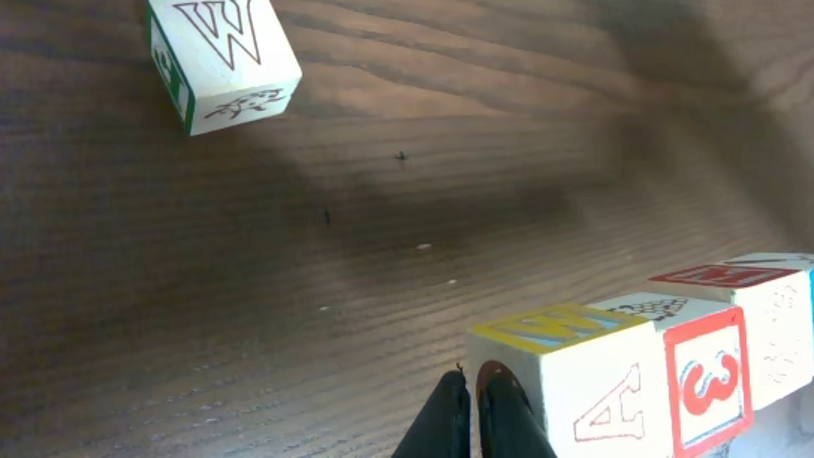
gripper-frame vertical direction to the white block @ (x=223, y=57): up
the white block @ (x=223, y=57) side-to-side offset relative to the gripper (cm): 6.8 left
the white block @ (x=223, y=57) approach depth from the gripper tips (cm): 6.6
